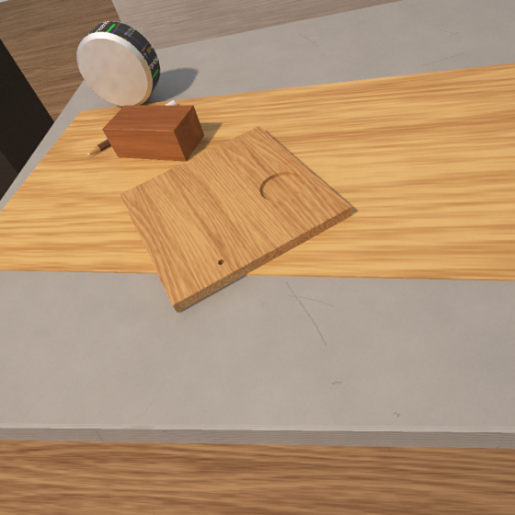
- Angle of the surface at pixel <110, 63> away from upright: 0°
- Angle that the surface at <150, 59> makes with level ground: 85°
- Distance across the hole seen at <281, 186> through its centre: 1.4 inches
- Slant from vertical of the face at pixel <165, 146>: 0°
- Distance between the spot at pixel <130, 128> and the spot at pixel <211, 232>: 6.0 inches
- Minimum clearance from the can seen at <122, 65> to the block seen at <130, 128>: 2.1 inches
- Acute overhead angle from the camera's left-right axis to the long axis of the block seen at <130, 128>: 21°
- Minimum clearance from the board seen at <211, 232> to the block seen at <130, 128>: 0.5 inches
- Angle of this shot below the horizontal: 47°
